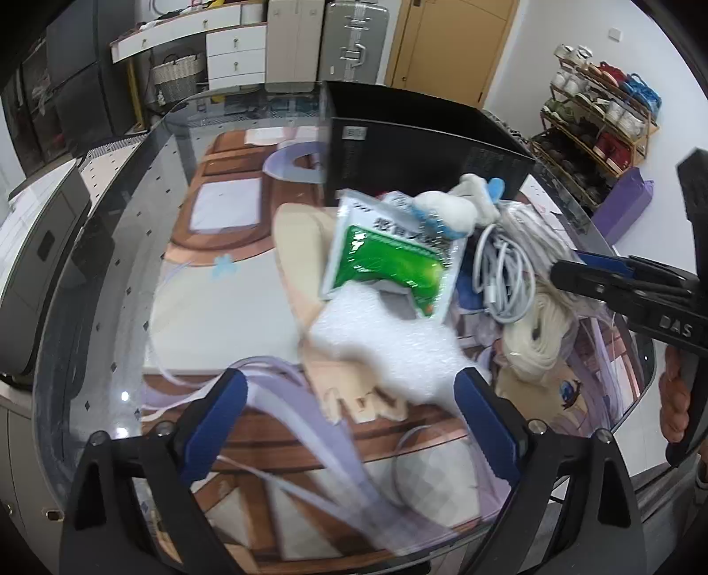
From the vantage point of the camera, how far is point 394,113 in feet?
0.744

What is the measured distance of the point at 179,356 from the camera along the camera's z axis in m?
0.123

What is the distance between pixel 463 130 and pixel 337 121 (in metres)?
0.185

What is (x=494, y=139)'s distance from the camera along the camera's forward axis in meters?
0.209

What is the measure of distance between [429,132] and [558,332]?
6.22 inches

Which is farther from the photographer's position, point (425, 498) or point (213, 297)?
point (213, 297)

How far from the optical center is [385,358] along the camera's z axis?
0.399ft

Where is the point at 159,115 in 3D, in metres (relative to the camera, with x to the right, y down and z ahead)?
(-1.343, -1.245, 1.217)

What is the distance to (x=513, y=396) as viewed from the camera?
0.450ft

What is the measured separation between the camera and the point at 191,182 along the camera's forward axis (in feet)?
0.671

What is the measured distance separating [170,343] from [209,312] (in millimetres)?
30

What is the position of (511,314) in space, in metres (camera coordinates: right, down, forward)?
(0.099, 0.013, 0.149)

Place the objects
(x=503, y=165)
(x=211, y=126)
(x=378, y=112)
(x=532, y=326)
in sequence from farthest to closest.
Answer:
1. (x=211, y=126)
2. (x=378, y=112)
3. (x=503, y=165)
4. (x=532, y=326)

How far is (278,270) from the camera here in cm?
16.2

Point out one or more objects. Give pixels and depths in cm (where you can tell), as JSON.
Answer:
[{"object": "shoe rack", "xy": [596, 119]}, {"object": "white cable", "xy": [500, 270]}, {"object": "green-and-white sachet", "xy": [391, 251], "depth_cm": 15.0}]

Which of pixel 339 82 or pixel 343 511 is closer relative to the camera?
pixel 343 511

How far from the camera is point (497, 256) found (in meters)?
0.155

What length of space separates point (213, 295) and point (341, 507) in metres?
0.133
